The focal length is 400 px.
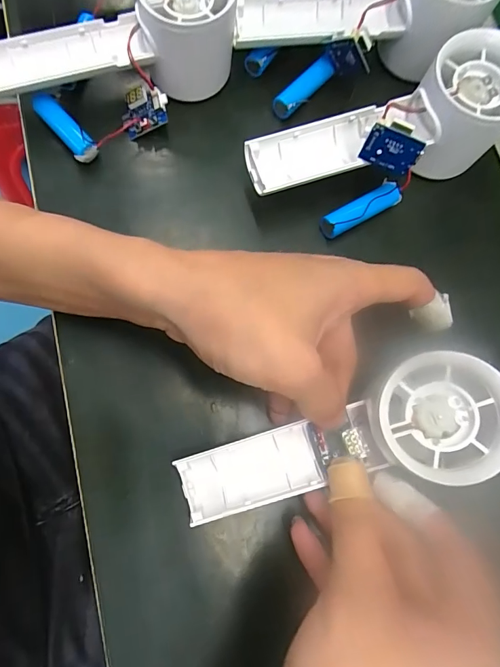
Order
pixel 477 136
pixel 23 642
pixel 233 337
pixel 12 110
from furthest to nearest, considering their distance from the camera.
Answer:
pixel 12 110 → pixel 23 642 → pixel 477 136 → pixel 233 337

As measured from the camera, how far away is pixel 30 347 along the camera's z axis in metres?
0.401

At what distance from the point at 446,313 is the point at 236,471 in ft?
0.453

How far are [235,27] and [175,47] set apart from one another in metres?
0.047

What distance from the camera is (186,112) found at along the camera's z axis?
0.896ft

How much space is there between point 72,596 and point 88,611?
25 mm

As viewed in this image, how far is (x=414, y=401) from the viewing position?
0.637 feet

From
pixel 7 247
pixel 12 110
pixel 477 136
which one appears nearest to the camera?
pixel 7 247

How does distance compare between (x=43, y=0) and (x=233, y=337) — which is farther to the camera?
(x=43, y=0)

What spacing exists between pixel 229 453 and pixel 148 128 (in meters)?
0.208

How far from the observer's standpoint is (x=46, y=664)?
0.316m

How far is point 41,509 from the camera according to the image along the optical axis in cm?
34.8

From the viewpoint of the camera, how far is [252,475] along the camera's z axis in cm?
21.3

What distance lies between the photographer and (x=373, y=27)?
0.858 feet

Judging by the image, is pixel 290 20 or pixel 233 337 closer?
pixel 233 337

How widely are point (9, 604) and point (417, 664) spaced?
31.4 cm

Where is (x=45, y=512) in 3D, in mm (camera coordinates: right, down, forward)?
(-189, 166, 349)

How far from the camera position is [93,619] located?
13.66 inches

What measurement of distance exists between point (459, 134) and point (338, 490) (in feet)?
0.676

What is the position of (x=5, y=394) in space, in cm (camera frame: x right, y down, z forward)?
(-24.2, 6.1, 37.3)

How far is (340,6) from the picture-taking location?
10.94 inches

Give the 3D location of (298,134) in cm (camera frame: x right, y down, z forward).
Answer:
(2.7, -11.7, 24.5)

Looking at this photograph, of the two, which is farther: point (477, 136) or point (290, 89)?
point (290, 89)
